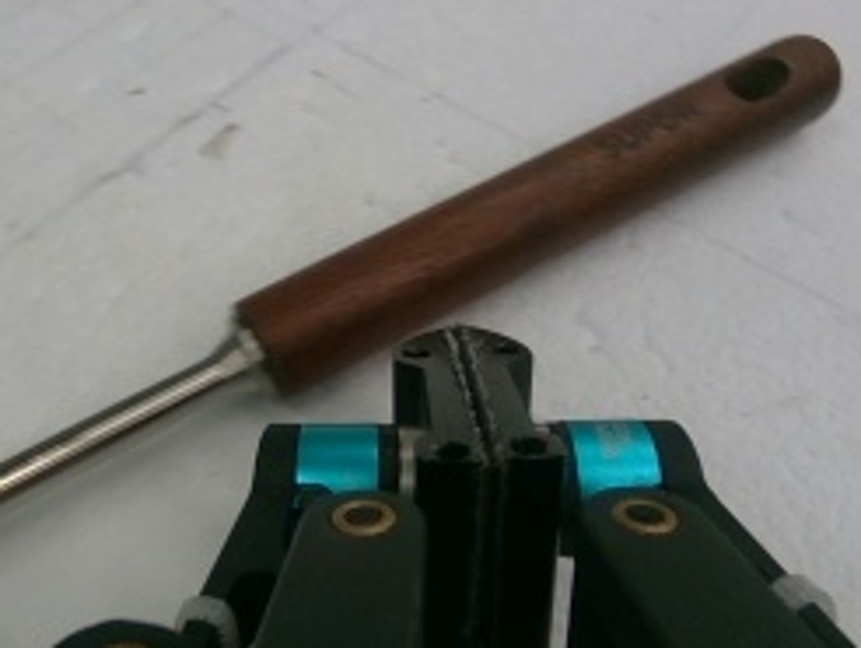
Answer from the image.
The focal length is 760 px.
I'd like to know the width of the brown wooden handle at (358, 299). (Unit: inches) 0.6
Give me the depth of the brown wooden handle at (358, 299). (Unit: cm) 12.1
